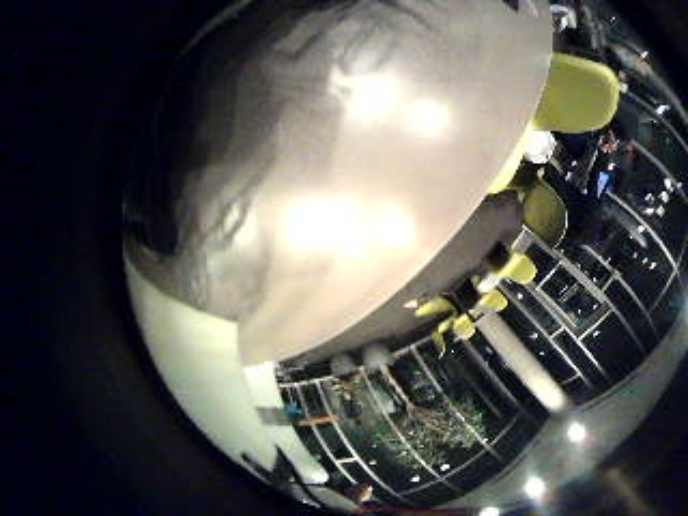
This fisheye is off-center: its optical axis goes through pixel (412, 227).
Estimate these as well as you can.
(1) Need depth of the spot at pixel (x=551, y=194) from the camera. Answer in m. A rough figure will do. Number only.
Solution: 0.82
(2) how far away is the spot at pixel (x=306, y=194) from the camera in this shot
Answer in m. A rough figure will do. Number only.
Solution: 0.07
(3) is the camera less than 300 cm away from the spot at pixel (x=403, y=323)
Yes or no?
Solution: Yes.
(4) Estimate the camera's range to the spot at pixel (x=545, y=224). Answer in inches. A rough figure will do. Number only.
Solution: 37
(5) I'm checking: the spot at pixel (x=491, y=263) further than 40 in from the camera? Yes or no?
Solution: Yes.
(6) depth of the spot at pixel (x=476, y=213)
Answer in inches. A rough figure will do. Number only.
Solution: 62
